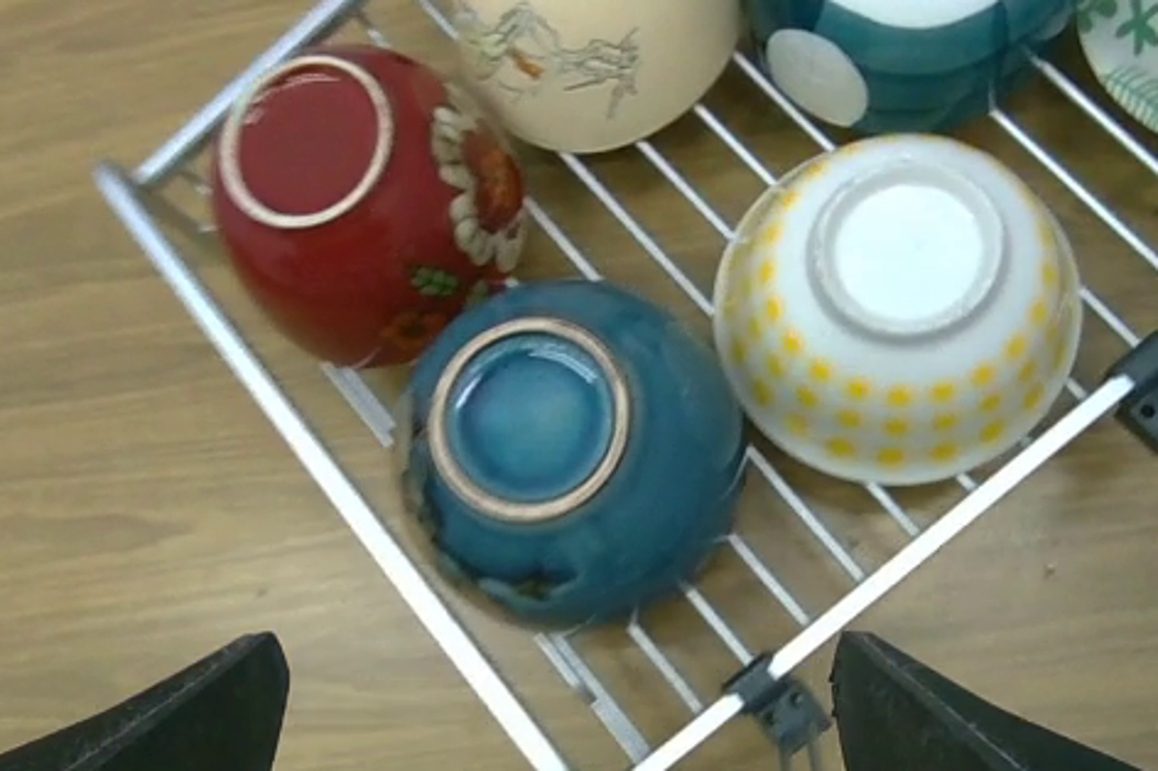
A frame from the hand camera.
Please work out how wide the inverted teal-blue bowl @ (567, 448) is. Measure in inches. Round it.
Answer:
4 inches
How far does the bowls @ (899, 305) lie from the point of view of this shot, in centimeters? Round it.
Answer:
28 centimeters
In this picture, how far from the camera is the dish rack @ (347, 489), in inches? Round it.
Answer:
12 inches
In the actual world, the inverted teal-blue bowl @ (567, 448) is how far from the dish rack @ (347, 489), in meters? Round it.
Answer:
0.08 meters
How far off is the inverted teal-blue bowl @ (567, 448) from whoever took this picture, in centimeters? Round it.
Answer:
28 centimeters
